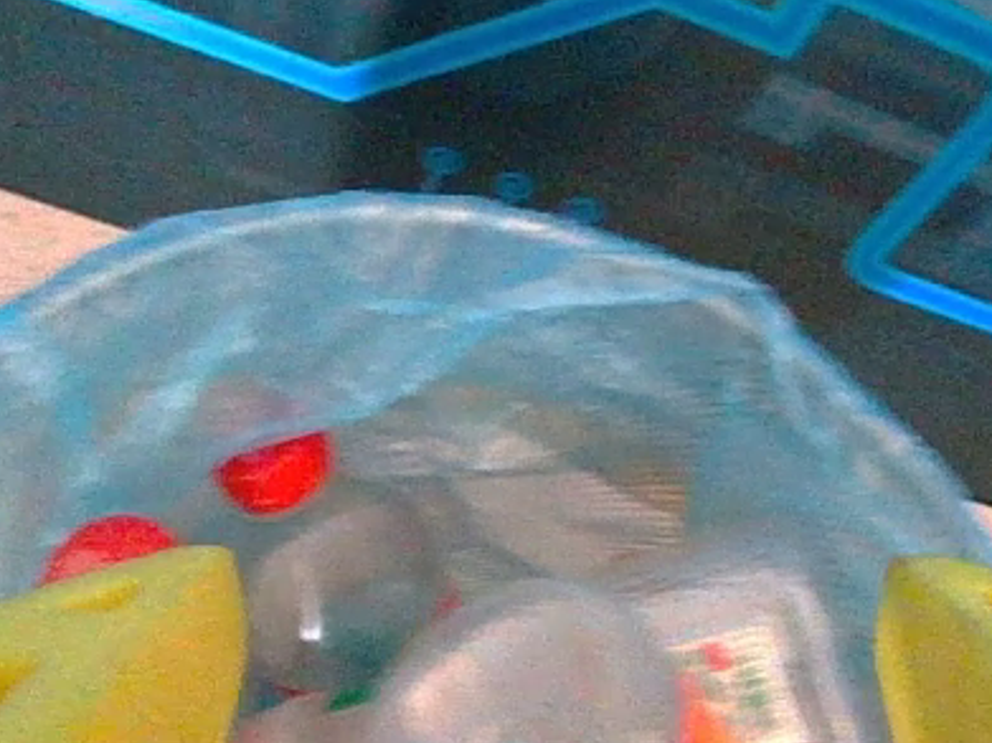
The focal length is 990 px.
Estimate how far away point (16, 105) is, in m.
0.47
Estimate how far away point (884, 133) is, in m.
0.43
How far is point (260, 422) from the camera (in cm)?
22.5
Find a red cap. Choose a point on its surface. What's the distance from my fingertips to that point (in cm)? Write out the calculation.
Where the fingertips would meet: pixel (556, 604), depth ~ 9.3 cm
Red cap: pixel (270, 478), depth ~ 24.5 cm
Ahead = object depth - fingertip depth = 24.5 - 9.3 = 15.2 cm
Right of the fingertips ~ -6.9 cm
Down from the fingertips ~ 2.4 cm
Distance = sqrt(ahead**2 + right**2 + down**2) = sqrt(15.2**2 + (-6.9)**2 + 2.4**2) = 16.9 cm
